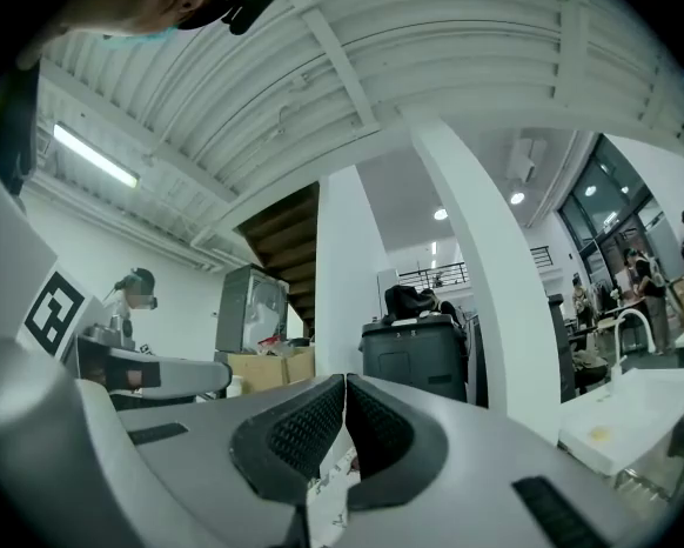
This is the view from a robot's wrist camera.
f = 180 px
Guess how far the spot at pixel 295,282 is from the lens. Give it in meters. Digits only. 2.63
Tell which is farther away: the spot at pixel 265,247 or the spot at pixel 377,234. spot at pixel 377,234
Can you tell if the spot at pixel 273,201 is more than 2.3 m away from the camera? no
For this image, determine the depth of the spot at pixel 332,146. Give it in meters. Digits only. 1.27
